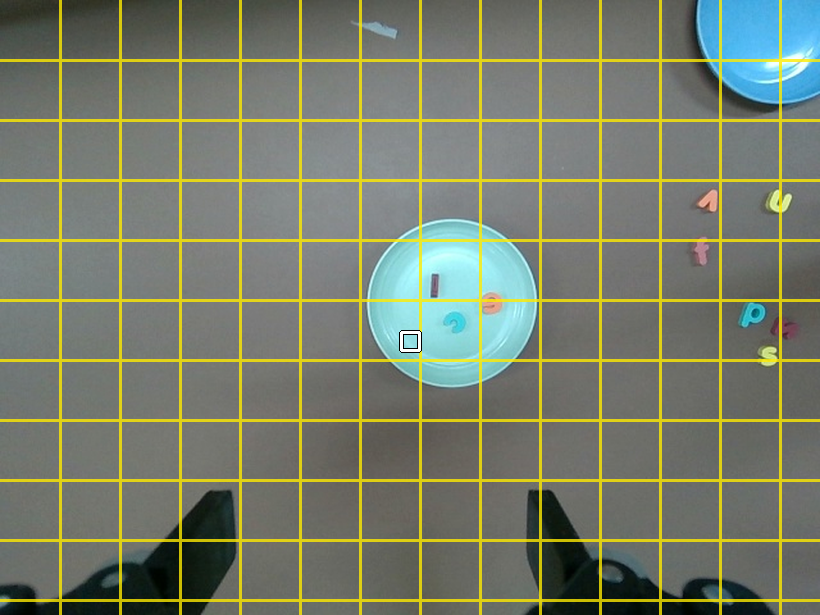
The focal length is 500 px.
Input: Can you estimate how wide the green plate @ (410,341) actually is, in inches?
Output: My estimate is 7.8 in.
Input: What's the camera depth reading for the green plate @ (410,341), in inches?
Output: I'd estimate 23.7 in.
